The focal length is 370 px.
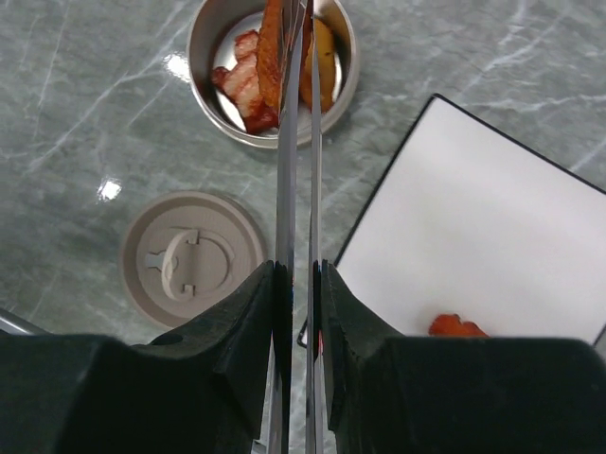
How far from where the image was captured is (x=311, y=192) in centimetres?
29.9

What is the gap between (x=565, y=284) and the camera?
0.291 m

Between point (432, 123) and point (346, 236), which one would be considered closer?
point (432, 123)

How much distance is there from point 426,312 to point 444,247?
54 millimetres

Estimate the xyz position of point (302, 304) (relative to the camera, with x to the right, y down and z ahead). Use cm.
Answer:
(-0.6, 6.5, 30.8)

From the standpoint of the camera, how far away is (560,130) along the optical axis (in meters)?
0.294

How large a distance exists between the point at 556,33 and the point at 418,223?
184 millimetres

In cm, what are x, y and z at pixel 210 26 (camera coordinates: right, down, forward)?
(-6.9, -13.7, 25.5)

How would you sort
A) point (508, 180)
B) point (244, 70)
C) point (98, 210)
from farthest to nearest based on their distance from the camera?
1. point (98, 210)
2. point (508, 180)
3. point (244, 70)

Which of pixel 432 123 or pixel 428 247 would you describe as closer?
pixel 432 123

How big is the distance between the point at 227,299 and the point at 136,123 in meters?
0.249

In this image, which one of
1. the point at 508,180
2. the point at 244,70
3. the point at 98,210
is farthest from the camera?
the point at 98,210

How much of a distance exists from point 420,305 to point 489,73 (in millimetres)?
191

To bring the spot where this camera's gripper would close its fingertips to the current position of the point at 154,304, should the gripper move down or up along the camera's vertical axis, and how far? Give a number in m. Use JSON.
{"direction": "down", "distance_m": 0.045}

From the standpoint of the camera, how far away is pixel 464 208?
28.7 cm

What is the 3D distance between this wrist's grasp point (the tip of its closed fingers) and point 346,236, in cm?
15.8

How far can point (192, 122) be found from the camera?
29.7 centimetres

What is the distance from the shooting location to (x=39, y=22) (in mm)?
292

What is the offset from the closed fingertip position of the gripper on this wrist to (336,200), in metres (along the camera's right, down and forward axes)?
(0.027, -0.038, 0.152)

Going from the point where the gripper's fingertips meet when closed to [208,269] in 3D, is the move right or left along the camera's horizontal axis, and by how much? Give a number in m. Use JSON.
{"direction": "left", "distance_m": 0.074}

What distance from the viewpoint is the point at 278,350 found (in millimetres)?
138

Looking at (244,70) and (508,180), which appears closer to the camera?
(244,70)

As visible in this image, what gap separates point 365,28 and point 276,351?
0.257 metres

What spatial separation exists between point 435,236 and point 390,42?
156 mm

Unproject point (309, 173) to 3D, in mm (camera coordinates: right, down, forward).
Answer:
(-1, -41, 299)

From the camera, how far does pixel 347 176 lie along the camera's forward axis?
299mm

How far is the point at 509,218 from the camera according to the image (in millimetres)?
287
